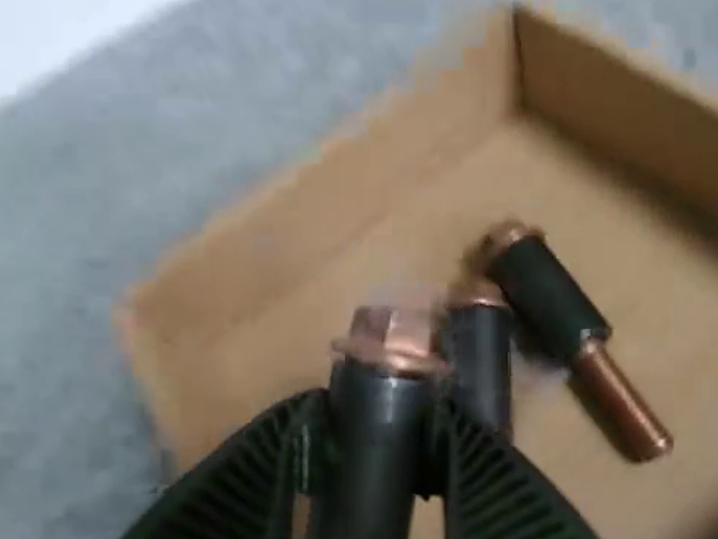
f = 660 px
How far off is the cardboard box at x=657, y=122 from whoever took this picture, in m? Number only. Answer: 0.176
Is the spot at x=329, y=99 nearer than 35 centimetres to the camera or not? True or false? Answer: True
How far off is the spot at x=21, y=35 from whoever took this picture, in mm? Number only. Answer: 341
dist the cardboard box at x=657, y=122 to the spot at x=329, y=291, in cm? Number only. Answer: 10.8
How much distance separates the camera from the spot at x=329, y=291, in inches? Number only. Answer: 8.4
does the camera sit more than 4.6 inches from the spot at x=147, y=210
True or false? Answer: True
